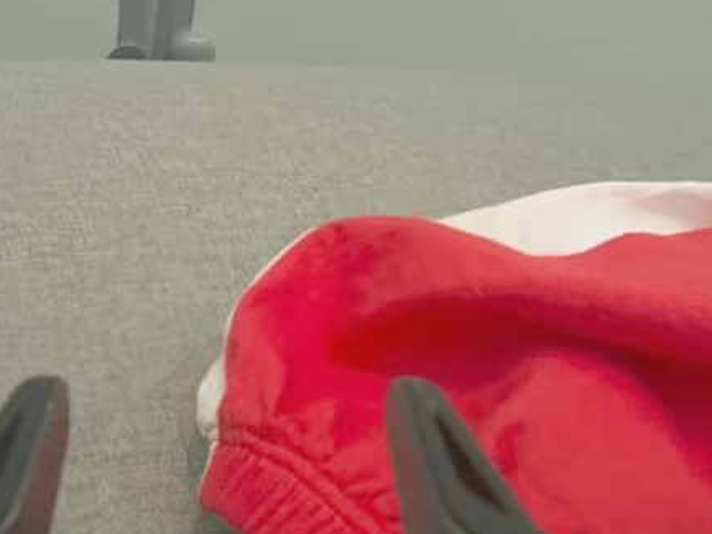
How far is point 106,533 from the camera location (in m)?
0.158

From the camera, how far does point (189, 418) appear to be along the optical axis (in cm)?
18.9

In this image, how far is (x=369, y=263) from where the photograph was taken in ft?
0.595

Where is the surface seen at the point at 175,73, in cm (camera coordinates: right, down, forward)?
(-7.9, -8.5, 35.5)

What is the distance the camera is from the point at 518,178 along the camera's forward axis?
1.092ft

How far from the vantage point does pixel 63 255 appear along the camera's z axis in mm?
224

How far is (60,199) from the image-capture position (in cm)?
24.5

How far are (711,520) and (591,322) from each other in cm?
4.0

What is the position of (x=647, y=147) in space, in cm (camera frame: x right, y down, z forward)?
(12.7, -5.2, 39.6)

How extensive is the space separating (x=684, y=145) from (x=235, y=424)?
323 millimetres

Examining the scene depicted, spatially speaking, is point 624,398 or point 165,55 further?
point 165,55

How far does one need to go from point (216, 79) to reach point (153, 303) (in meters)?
0.168

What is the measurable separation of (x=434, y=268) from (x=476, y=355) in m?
0.020

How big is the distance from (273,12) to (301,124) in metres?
0.425

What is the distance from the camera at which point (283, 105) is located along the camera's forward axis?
0.347m

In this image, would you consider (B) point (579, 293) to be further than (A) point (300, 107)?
No

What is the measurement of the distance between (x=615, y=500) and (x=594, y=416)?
0.017m

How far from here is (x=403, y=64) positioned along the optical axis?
810 millimetres

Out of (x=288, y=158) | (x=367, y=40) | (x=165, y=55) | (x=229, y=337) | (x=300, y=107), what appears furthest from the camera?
(x=367, y=40)

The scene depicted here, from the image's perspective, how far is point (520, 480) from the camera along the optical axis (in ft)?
0.435

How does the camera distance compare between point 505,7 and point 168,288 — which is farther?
point 505,7

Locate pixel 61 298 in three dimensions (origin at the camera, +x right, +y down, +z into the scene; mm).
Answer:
(-79, 8, 209)

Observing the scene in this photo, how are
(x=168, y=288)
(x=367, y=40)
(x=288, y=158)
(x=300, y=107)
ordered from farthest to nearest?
(x=367, y=40)
(x=300, y=107)
(x=288, y=158)
(x=168, y=288)
